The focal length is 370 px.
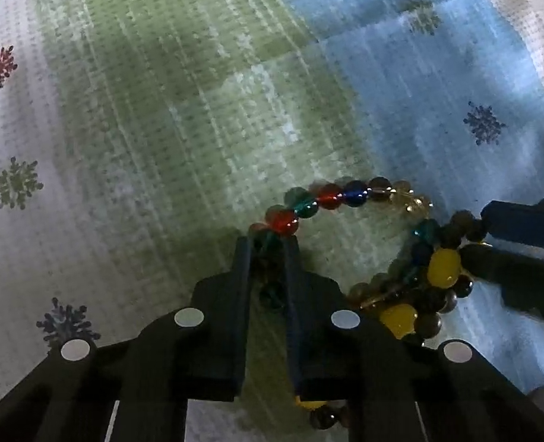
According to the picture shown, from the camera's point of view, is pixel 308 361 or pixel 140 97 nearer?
pixel 308 361

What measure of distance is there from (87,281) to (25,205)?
0.125ft

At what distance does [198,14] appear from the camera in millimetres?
130

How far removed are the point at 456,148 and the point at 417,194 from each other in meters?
0.029

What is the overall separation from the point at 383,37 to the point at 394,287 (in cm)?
10.4

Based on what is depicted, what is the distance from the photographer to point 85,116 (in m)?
0.122

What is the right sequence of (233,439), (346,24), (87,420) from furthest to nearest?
(346,24)
(233,439)
(87,420)

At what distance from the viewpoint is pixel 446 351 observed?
0.233 ft

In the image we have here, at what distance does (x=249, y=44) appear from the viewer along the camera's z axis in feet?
0.432

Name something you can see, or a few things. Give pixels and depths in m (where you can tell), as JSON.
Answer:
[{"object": "multicoloured glass-bead bracelet", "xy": [342, 194]}, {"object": "cloth", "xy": [200, 7], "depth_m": 0.131}]

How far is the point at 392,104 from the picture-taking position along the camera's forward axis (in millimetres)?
136

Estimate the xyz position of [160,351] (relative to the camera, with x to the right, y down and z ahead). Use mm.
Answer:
(-23, 28, 72)

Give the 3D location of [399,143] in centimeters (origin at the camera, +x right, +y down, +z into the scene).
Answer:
(5.0, -2.9, 13.5)

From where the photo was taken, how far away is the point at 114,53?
0.125 metres

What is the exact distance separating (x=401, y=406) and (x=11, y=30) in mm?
197

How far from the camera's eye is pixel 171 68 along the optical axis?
0.418 ft

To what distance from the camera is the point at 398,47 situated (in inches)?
5.46

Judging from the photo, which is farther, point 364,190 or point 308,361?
point 364,190
